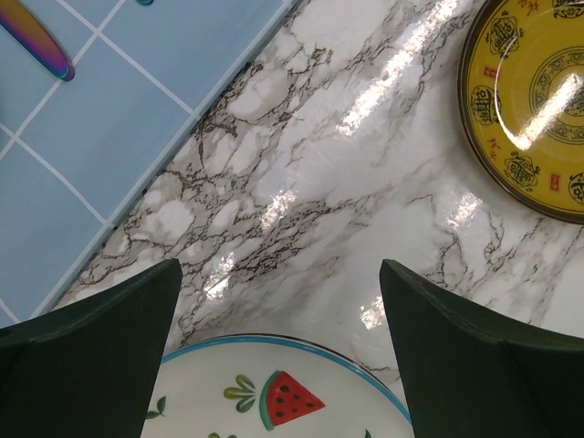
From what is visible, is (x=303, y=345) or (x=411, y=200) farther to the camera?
(x=411, y=200)

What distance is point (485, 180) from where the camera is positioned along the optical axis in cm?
20.9

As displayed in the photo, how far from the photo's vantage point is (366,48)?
0.686 feet

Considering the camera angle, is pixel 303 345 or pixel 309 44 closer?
pixel 303 345

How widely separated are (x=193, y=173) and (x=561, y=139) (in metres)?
0.216

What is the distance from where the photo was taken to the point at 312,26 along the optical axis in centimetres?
21.0

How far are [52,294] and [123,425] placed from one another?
0.500 feet

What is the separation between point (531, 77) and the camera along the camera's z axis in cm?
20.2

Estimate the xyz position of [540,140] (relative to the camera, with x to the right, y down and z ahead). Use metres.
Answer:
(0.142, -0.048, 0.204)

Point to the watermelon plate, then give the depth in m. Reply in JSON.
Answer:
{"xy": [284, 393], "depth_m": 0.201}

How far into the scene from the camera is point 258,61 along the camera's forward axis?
212 millimetres

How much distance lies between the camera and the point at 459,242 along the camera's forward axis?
0.211 meters

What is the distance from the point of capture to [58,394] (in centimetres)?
7.4

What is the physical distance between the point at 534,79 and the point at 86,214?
0.275 meters

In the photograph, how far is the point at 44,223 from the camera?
217 millimetres

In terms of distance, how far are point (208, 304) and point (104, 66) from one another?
157 millimetres

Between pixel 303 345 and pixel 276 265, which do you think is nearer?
pixel 303 345

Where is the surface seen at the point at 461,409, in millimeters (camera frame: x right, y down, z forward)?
(37, 42, 79)
